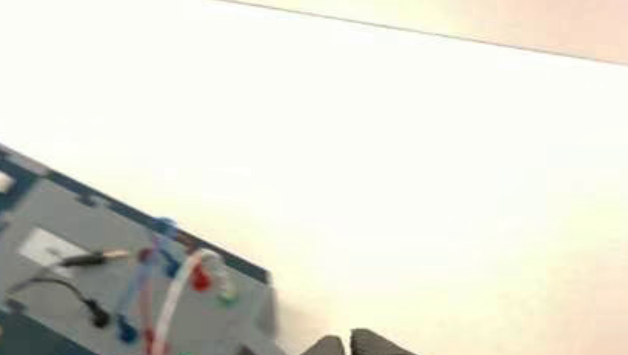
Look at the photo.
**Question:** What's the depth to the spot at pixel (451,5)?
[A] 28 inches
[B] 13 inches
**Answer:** [A]

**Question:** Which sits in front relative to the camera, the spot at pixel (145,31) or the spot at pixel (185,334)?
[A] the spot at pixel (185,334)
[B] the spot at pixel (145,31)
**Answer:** [A]

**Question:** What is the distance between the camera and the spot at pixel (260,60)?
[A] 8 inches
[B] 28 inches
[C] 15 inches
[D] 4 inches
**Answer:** [B]

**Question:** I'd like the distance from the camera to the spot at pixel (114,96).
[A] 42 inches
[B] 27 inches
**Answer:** [B]

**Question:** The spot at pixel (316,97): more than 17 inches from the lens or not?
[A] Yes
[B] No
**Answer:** [A]

